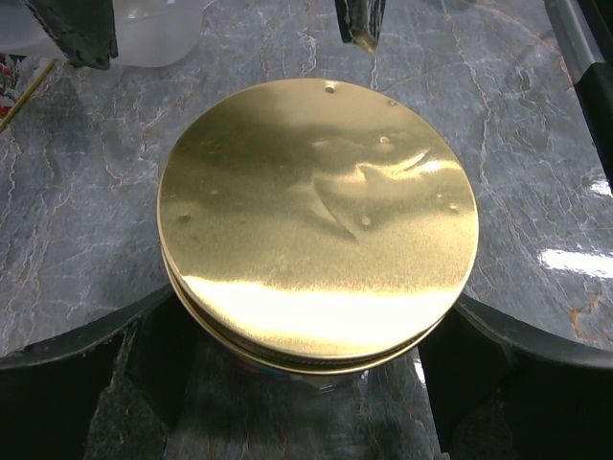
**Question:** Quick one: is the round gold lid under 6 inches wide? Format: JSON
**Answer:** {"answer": true}

